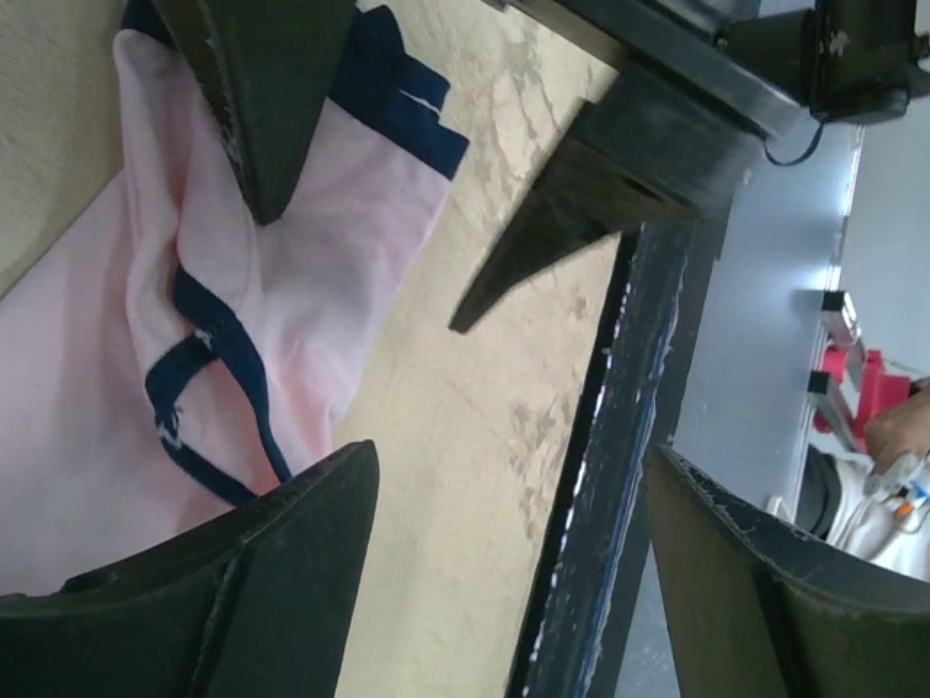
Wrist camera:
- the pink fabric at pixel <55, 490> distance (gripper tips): 11.0 centimeters
